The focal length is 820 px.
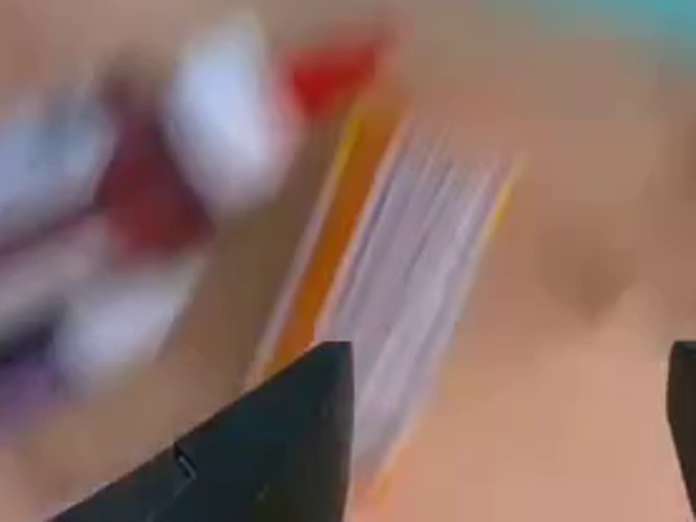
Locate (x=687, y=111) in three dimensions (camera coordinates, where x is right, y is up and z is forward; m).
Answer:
(0.075, 0.033, 0.173)

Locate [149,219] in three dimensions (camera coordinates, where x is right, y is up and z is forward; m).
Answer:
(-0.034, 0.007, 0.147)

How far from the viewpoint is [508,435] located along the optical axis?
0.183 meters

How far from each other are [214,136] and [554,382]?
92 millimetres

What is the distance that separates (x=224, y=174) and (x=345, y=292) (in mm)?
43

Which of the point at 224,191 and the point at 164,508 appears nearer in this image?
the point at 164,508

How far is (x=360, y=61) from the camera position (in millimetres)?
154

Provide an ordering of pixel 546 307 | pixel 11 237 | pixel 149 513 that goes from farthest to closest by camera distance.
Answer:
pixel 546 307 → pixel 11 237 → pixel 149 513

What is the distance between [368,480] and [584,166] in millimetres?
85

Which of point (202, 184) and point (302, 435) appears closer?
point (302, 435)

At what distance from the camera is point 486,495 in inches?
7.29

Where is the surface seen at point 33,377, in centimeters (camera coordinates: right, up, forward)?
(-5.9, -2.2, 16.4)

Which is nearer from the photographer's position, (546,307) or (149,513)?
(149,513)

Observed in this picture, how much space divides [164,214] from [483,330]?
0.073m

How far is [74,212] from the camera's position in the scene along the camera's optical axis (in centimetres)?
14.4

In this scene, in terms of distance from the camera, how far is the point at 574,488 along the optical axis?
185 millimetres

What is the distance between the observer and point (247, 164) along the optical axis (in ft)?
0.494

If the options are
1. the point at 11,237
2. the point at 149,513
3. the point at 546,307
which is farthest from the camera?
the point at 546,307

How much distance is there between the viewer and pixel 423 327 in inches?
7.10

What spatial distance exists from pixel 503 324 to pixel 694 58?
7.2 centimetres

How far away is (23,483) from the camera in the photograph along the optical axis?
0.186m

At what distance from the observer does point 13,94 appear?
0.575 ft

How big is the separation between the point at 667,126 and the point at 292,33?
0.083 meters
